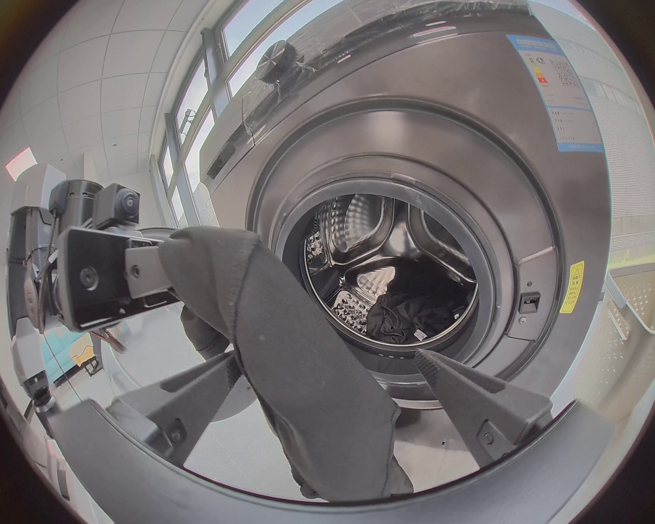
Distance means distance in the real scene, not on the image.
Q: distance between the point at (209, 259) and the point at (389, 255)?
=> Looks like 46.9 centimeters.
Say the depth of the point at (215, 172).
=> Estimated at 29.0 centimeters.
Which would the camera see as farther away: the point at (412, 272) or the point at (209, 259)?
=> My answer is the point at (412, 272).
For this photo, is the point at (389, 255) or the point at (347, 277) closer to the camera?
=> The closer one is the point at (389, 255).
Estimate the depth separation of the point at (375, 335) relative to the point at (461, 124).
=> About 25.7 centimeters further away.
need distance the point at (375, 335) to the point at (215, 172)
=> Close to 46.9 centimeters.
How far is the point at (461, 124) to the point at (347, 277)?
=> The distance is about 53.1 centimeters.
